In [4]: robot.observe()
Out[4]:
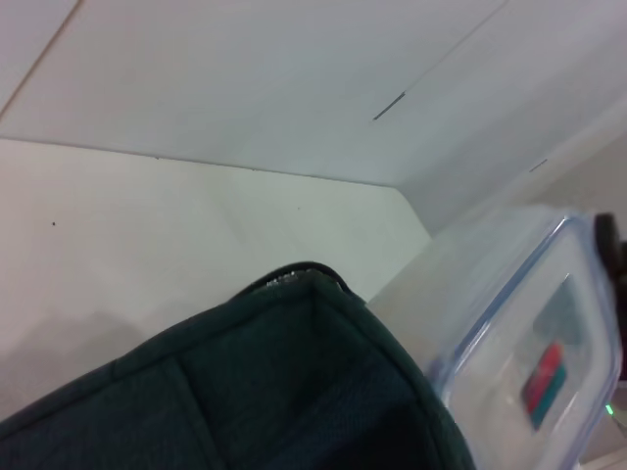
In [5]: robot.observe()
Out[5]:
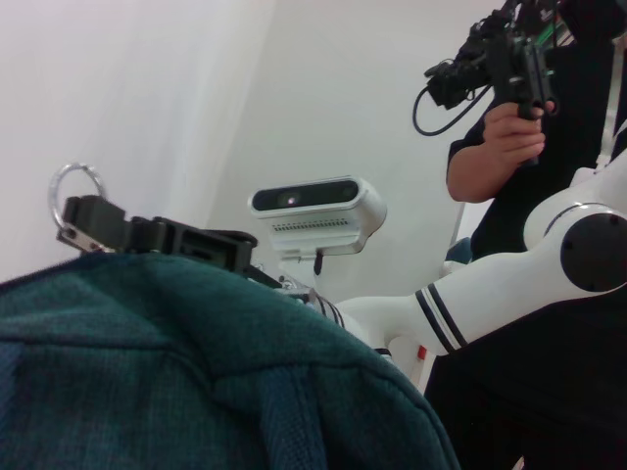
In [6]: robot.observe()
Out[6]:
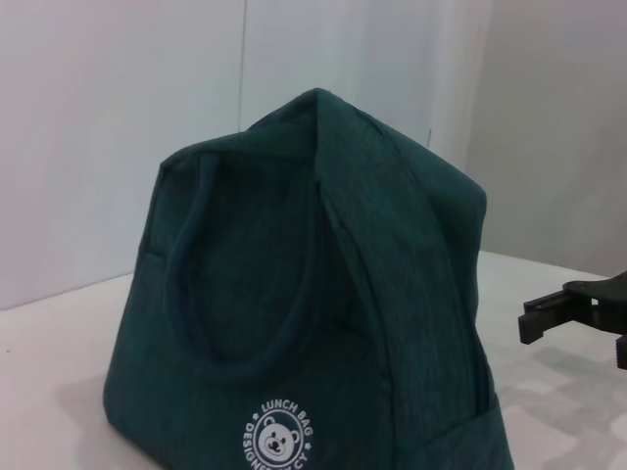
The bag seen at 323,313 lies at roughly 28.3 cm from the camera.
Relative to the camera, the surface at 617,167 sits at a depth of 146.7 cm.
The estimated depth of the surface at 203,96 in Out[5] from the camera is 123.0 cm.
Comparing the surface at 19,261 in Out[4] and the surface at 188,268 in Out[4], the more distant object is the surface at 188,268 in Out[4].
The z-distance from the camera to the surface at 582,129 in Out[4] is 115.1 cm.
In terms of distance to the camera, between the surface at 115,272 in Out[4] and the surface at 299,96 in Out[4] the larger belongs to the surface at 299,96 in Out[4].
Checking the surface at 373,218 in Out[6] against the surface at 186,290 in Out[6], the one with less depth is the surface at 373,218 in Out[6].
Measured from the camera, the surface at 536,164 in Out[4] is 121.8 cm away.
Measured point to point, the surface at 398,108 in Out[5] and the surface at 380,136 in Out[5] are 8.8 cm apart.
